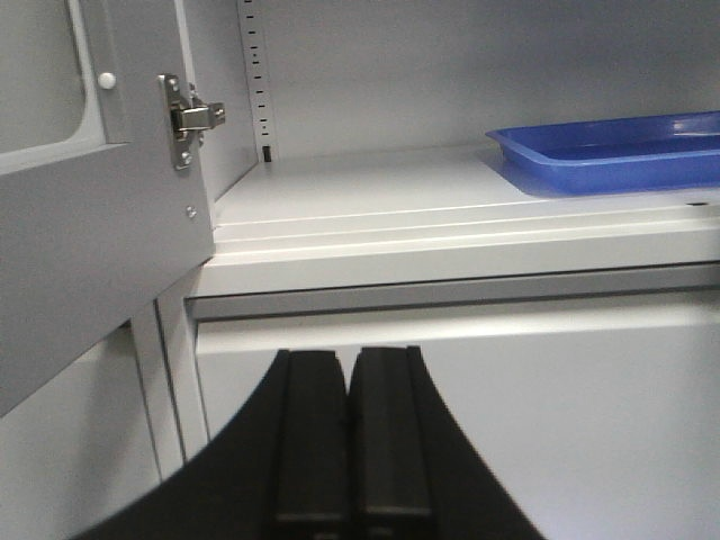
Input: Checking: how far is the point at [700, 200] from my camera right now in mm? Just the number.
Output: 429
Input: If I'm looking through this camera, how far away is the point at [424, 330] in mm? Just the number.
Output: 420
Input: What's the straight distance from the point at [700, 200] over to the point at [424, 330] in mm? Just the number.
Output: 236
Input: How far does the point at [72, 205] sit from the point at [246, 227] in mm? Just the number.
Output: 213
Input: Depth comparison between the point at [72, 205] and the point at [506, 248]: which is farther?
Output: point at [506, 248]
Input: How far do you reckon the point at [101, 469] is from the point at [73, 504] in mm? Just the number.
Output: 47
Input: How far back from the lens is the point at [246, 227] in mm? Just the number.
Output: 473
